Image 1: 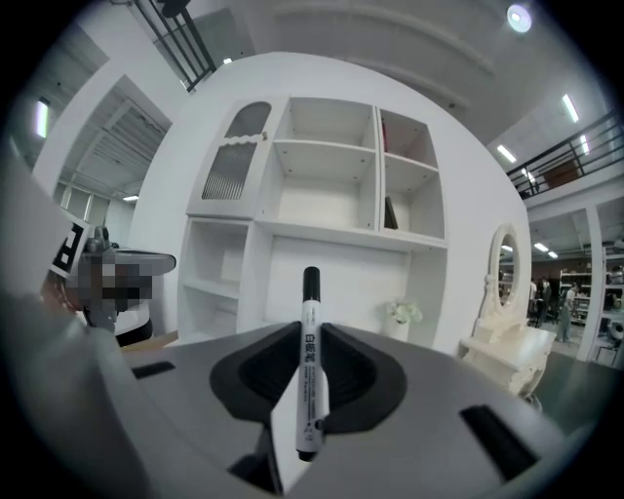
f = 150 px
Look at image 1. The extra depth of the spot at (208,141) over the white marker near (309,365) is 665 millimetres.
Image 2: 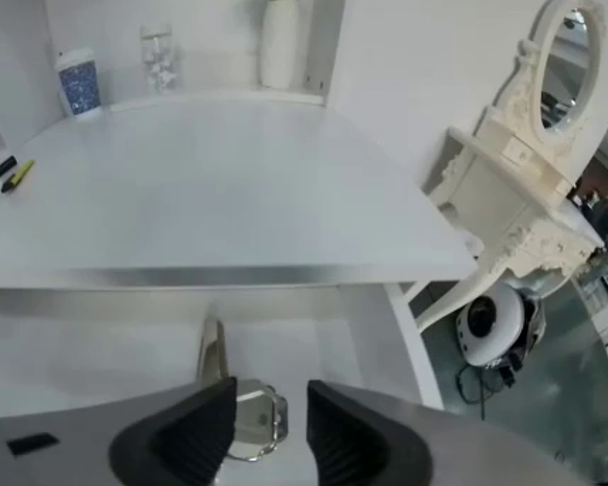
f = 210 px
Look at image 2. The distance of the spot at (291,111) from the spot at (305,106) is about 54 millimetres.
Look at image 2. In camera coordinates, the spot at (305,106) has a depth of 340 millimetres.
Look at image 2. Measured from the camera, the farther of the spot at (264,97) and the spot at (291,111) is the spot at (264,97).
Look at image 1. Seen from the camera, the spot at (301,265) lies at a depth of 679 millimetres.
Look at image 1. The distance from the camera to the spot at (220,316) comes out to 642 millimetres.
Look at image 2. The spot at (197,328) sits 180 millimetres from the camera.
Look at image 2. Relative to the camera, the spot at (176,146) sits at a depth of 167 millimetres.
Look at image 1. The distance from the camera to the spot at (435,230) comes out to 480 millimetres.
